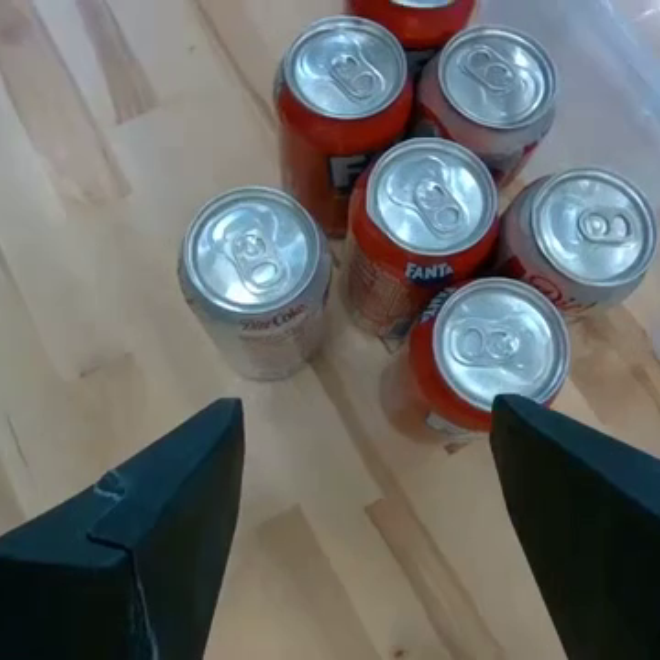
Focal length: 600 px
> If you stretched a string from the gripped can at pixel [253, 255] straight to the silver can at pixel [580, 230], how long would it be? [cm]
About 13.5 cm.
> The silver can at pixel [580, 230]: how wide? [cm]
About 6.1 cm.
